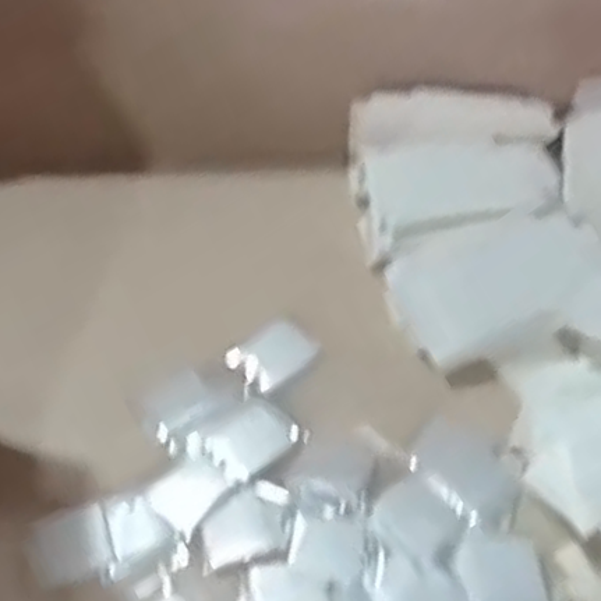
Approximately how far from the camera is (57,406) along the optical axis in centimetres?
79.3

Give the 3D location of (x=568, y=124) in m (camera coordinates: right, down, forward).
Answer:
(0.177, -0.116, 0.659)

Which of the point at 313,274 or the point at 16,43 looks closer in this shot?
the point at 16,43

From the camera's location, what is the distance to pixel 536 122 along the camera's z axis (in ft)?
2.09

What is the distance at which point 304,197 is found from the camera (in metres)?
0.73

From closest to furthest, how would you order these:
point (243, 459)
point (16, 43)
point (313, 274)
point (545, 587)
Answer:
point (545, 587) < point (243, 459) < point (16, 43) < point (313, 274)

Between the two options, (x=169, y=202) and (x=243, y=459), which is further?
(x=169, y=202)

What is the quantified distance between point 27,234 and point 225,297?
163mm

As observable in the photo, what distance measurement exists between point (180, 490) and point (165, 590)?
5.8 centimetres

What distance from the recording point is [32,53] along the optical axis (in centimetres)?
66.3

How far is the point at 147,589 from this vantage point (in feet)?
1.64

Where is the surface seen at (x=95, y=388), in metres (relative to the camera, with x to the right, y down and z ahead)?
(-0.168, 0.072, 0.794)

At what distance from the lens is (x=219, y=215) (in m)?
0.76

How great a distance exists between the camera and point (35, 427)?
78.9 centimetres

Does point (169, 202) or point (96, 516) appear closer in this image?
point (96, 516)

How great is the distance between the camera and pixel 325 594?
1.573ft

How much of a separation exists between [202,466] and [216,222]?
0.27 meters

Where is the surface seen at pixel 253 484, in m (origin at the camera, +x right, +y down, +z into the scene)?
(-0.026, 0.101, 0.530)

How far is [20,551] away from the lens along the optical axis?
1.689ft

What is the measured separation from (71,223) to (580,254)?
1.284ft

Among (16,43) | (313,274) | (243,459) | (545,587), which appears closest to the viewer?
(545,587)

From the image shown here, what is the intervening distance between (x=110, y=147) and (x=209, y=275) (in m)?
0.13

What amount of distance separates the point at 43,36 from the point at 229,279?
0.23 m
